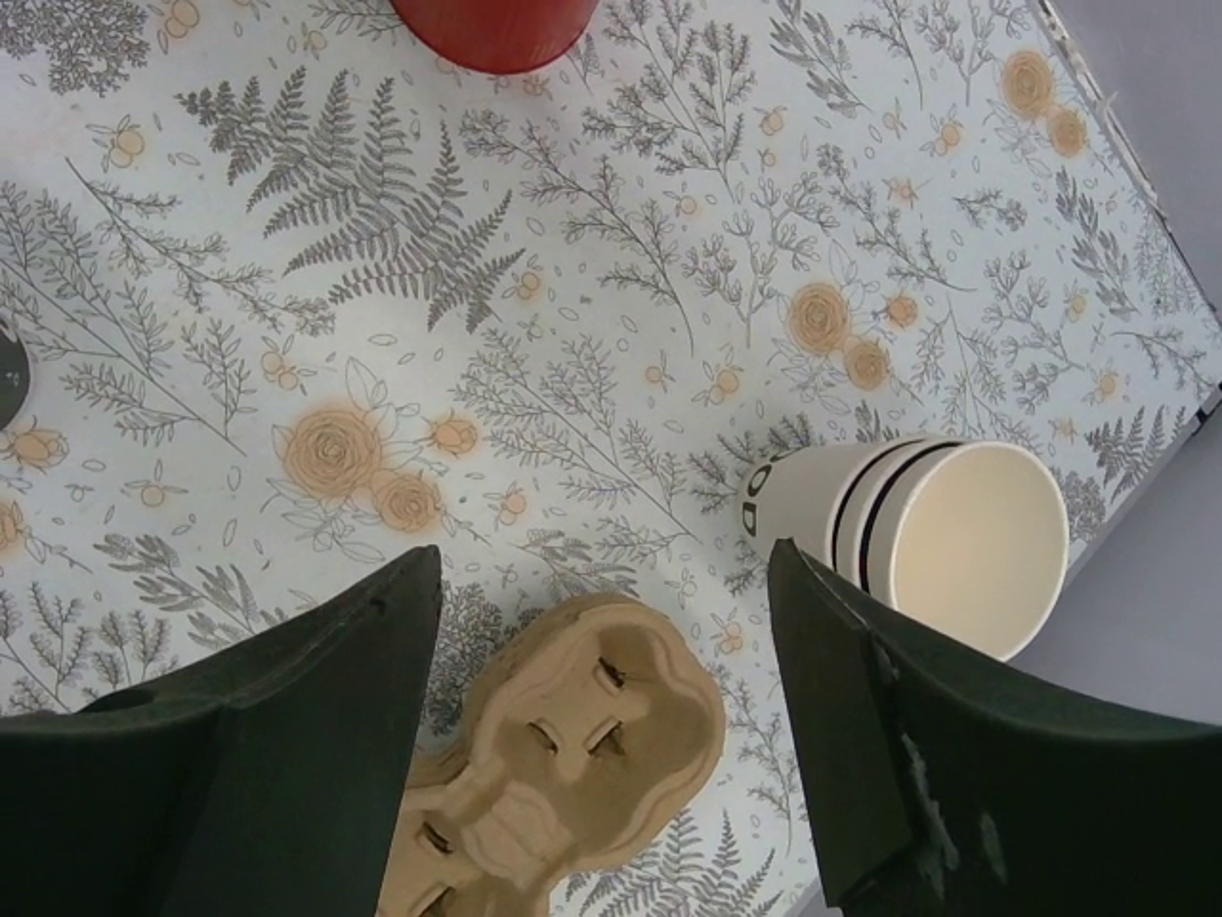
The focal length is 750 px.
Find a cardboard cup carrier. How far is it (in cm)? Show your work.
Position in the image: (575, 726)
Opposite edges: (464, 709), (619, 864)
Apparent size = √((619 − 464)² + (864 − 709)²) = 219 px
True size ≈ 9.8 cm
Depth = focal length × true size / apparent size = 750 × 9.8 / 219 = 33.6 cm
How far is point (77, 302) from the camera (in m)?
0.311
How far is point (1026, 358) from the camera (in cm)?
46.3
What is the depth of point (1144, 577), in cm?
48.5
